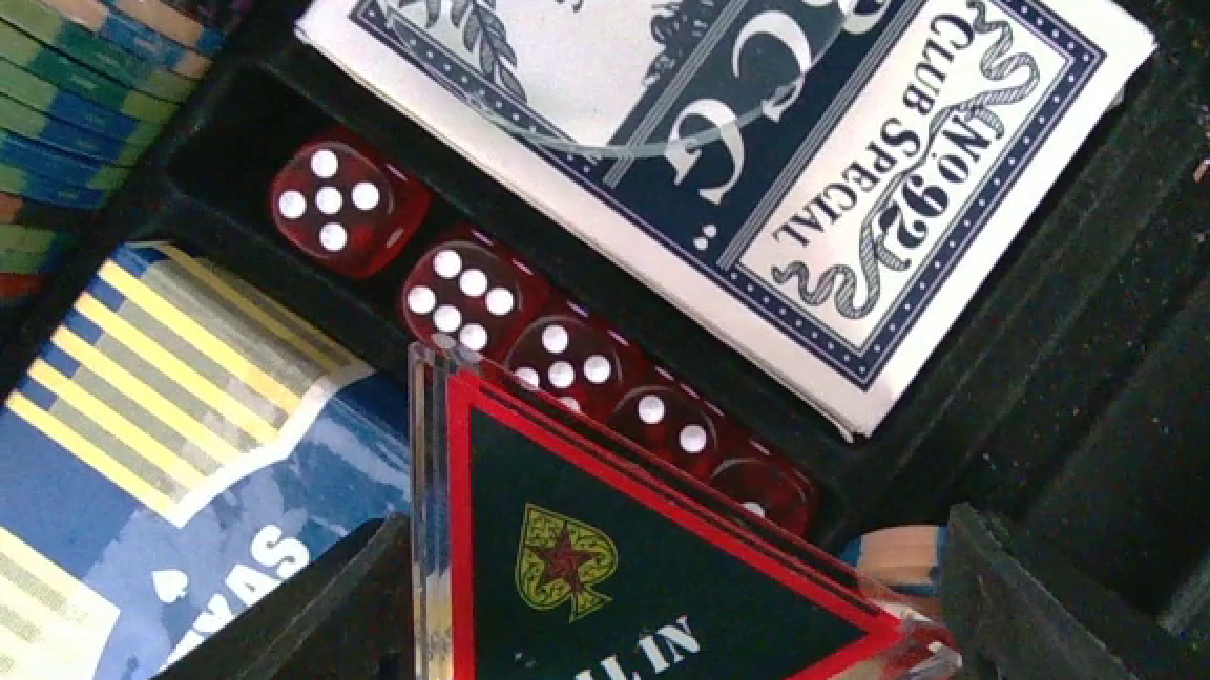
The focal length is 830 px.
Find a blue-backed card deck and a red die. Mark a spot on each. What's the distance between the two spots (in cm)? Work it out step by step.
Blue-backed card deck: at (828, 236), depth ≈ 10.4 cm
Red die: at (347, 206), depth ≈ 10.9 cm
Gap in the image plane ≈ 6.3 cm
Depth gap = 10.9 - 10.4 = 0.5 cm
Total distance = sqrt(gap in the image plane^2 + depth gap^2) = sqrt(6.3^2 + 0.5^2) = 6.3 cm
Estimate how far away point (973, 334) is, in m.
0.109
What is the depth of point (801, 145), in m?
0.103
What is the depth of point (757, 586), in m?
0.093
